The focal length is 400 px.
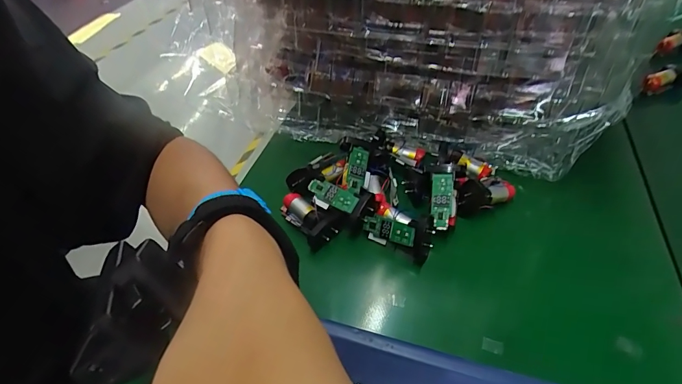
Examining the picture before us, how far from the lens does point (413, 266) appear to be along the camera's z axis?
0.990 ft

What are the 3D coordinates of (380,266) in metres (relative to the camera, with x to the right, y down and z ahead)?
(0.031, 0.058, 0.310)

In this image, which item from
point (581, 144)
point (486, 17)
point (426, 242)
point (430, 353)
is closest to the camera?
point (430, 353)

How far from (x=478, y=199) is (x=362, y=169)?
9.4 centimetres

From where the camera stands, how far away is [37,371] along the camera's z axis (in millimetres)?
288

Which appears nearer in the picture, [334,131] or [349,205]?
[349,205]

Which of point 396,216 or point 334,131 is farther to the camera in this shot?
point 334,131

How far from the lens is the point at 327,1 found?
27.2cm

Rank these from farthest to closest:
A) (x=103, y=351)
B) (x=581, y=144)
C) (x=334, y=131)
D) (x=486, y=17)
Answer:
(x=334, y=131), (x=581, y=144), (x=486, y=17), (x=103, y=351)

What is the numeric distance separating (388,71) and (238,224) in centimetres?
22.4

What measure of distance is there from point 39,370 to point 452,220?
323 millimetres

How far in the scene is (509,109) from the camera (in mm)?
327

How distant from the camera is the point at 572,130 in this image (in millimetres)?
318

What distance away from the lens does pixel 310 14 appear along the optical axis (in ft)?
1.001

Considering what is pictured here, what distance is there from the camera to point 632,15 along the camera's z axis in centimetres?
23.3

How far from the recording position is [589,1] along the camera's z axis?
237mm

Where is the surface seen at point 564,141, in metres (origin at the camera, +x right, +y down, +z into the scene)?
(0.182, -0.041, 0.329)

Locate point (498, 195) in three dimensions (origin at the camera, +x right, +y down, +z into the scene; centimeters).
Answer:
(12.6, 0.3, 32.2)

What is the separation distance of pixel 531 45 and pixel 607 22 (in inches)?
1.96

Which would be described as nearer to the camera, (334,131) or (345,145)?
(345,145)

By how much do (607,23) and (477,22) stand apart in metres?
0.072

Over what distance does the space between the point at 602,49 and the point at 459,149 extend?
0.132m

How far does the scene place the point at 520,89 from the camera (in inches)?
12.24
